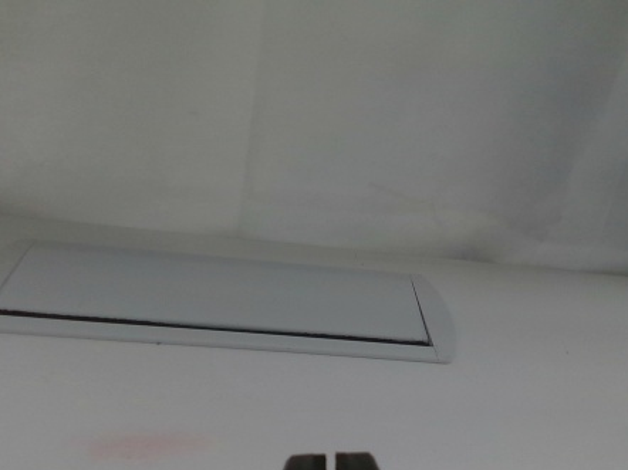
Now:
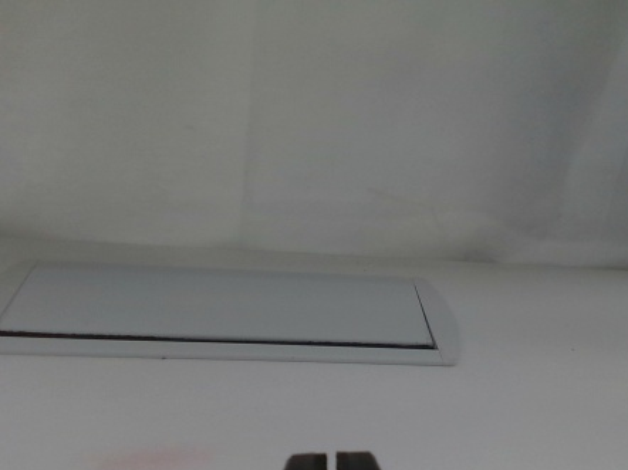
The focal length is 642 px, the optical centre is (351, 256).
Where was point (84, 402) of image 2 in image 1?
[77, 385]
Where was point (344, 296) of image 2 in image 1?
[342, 289]
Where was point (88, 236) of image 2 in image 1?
[86, 217]
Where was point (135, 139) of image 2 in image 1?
[138, 122]
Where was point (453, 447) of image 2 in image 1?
[447, 446]
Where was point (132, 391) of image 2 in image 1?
[126, 375]
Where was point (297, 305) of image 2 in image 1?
[295, 297]
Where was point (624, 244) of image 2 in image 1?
[624, 250]
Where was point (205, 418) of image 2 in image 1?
[198, 406]
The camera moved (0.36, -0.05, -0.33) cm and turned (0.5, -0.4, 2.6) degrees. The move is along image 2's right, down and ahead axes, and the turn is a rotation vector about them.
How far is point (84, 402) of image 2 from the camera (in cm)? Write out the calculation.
Match in image 1: (77, 385)
Lens distortion: small
Corrected for the turn = (77, 385) rotated by (-0.5, 0.4, -2.6) degrees = (88, 403)
Disparity in x = 88 − 84 = 4 px, too small to triangulate
Depth ≈ 37.7 cm
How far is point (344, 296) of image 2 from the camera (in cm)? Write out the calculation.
Match in image 1: (342, 289)
Lens distortion: small
Corrected for the turn = (342, 289) rotated by (-0.5, 0.4, -2.6) degrees = (348, 295)
Disparity in x = 348 − 344 = 4 px, too small to triangulate
Depth ≈ 51.4 cm
